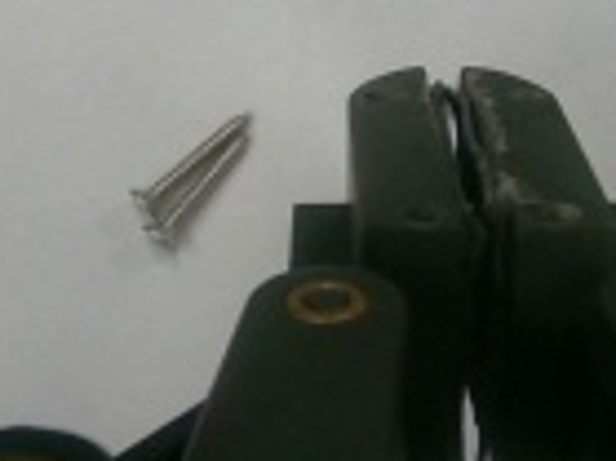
distance the spot at pixel (24, 82) and the screw at (192, 183)
Tell me briefly. 1.6 inches or so.
What's the length of the vector from the spot at pixel (427, 130) to the spot at pixel (511, 50)? Tell me briefly. approx 3.0 inches
Which is closer to where the photo was taken from, the spot at pixel (24, 82) or the spot at pixel (427, 130)? Tell me briefly. Going with the spot at pixel (427, 130).
What depth would a depth sensor at the camera report for the spot at pixel (104, 339)? Tell me briefly. 6.5 inches or so.
I'm trying to tell which is farther from the camera, the spot at pixel (511, 343) or the screw at (192, 183). Answer in a sentence. The screw at (192, 183) sits farther back.
I want to know how far the spot at pixel (547, 387) is from the camera. Answer in a sentence. The spot at pixel (547, 387) sits about 3.2 inches away.
